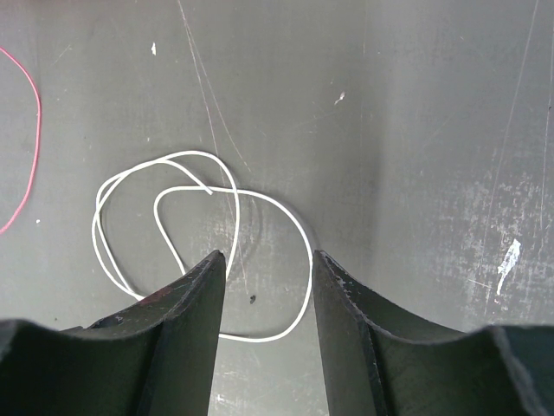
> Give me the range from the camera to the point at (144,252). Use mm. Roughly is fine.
Roughly 224 millimeters from the viewpoint.
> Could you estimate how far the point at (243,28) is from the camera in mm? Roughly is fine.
It's roughly 176 millimeters from the lens.
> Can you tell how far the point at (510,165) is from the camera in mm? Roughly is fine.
Approximately 147 millimeters.
